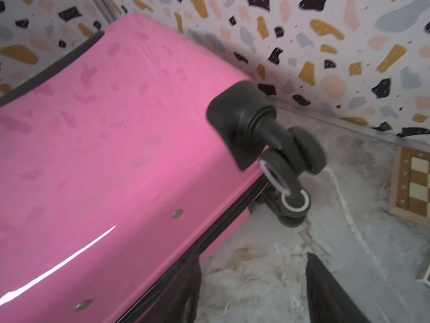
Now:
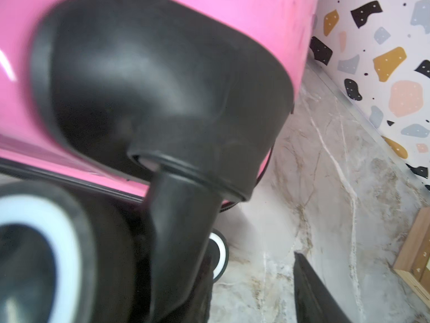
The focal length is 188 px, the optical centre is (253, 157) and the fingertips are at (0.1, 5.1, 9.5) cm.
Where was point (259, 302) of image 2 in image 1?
[284, 281]
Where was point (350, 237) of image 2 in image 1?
[340, 203]
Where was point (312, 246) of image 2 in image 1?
[311, 223]
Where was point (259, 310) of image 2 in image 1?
[285, 287]
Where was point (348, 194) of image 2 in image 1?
[326, 173]
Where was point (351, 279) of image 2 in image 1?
[353, 235]
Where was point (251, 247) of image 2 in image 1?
[264, 244]
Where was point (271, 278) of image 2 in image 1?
[287, 260]
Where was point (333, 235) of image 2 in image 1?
[325, 208]
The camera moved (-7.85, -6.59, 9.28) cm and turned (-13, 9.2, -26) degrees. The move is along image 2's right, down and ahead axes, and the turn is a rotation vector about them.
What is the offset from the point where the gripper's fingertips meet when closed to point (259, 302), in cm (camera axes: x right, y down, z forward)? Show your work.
Same point in image 1: (284, 281)
Lens distortion: small
Without the rotation = (284, 281) rotated by (13, -9.2, 26) degrees = (210, 223)
Disparity in y = 223 - 302 = -79 px
Pixels from centre = 223 - 157 = 66 px
Depth = (focal length * move down - pixels from centre * move ahead) / disparity = (188 * (-6.59) - 66 * 9.28) / (-79) = (-1238.92 - 612.48) / (-79) = -1851.4 / (-79) = 23.4 cm
Right of the camera ~ 0.8 cm
Down from the camera ~ 16.9 cm
From the fingertips = (right, down, depth) - fingertips = (0.8, 16.9, 23.4) - (0.1, 5.1, 9.5) = (0.7, 11.8, 13.9) cm
Would closing now pinch that exact spot? no
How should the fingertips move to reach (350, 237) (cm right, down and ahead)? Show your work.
Same point in image 1: (340, 203)
Lens distortion: small
Without the rotation = (340, 203) rotated by (13, -9.2, 26) degrees = (287, 183)
Disparity in x = 287 - 350 = -63 px
Pixels from centre = 287 - 253 = 34 px
Depth = (focal length * move right - pixels from centre * move ahead) / disparity = (188 * (-7.85) - 34 * 9.28) / (-63) = (-1475.8 - 315.52) / (-63) = -1791.32 / (-63) = 28.4 cm
Right of the camera ~ 14.7 cm
Down from the camera ~ 11.2 cm
From the fingertips = (right, down, depth) - fingertips = (14.7, 11.2, 28.4) - (0.1, 5.1, 9.5) = (14.6, 6.1, 18.9) cm
Would closing now pinch that exact spot? no
